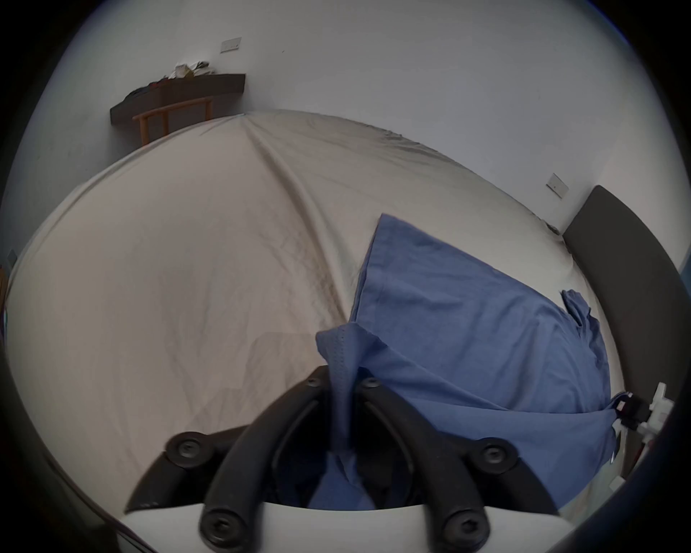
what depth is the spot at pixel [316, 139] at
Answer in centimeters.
Roughly 48.7 cm.

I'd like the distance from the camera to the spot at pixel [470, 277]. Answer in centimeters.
Roughly 22.6 cm.

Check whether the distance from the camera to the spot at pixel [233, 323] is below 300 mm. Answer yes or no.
Yes.

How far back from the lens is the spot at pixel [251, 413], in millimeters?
Roughly 98 mm.

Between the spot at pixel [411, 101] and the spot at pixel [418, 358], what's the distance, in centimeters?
Roughly 114.7 cm.

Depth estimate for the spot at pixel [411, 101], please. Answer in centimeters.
Roughly 73.8 cm.

